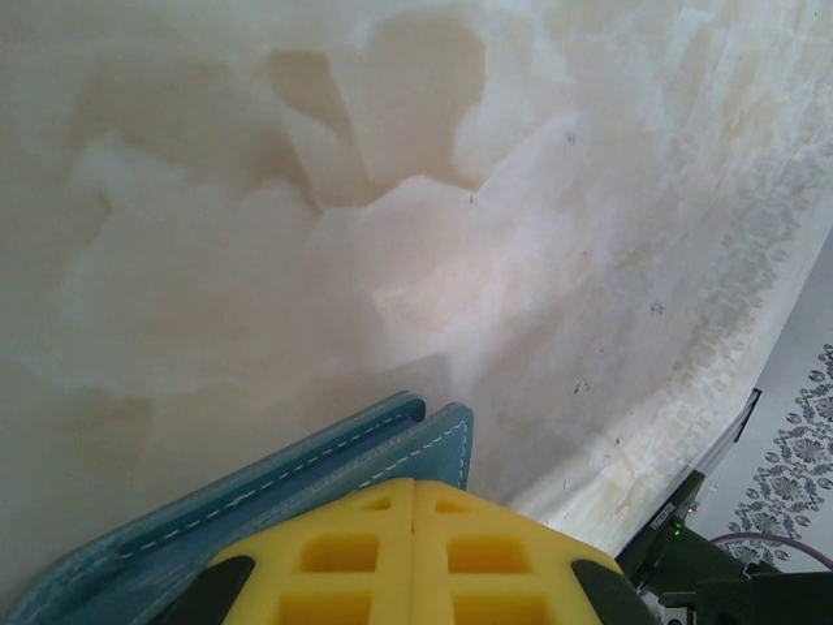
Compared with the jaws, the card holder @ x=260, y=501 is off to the left.
